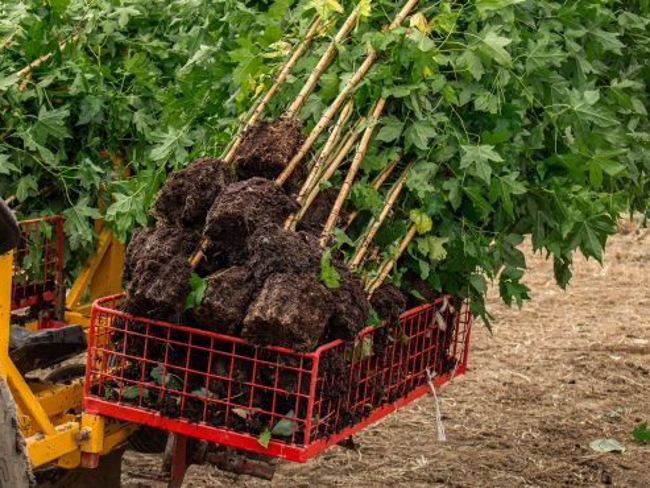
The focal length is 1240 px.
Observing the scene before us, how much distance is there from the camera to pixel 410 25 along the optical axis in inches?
138

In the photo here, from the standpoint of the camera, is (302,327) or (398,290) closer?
(302,327)

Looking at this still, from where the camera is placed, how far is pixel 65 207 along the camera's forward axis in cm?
429

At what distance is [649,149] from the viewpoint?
14.9 feet

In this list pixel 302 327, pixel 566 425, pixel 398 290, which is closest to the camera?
pixel 302 327

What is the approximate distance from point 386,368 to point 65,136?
5.02ft

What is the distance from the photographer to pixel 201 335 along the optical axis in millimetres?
3135

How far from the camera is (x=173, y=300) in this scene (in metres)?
3.01

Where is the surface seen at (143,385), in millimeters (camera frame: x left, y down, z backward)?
(464, 362, -3150)

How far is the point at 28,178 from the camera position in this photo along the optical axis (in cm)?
414

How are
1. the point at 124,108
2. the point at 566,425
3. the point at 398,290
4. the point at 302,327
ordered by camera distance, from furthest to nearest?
the point at 566,425, the point at 124,108, the point at 398,290, the point at 302,327

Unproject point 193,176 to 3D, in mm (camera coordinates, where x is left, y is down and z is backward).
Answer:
(342, -176, -3207)

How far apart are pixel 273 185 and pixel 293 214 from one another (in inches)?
4.0

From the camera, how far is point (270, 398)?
10.1 feet

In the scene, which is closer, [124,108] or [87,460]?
[87,460]

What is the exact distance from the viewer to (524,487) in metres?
5.03

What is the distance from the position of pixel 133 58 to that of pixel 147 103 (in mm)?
171

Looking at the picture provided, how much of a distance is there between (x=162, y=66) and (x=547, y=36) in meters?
1.53

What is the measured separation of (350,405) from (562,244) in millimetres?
1025

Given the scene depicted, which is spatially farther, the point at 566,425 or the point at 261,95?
the point at 566,425

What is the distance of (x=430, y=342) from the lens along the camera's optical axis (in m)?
3.65

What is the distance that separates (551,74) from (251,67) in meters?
0.89

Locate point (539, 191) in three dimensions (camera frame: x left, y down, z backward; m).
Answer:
(-0.64, -0.15, -3.70)
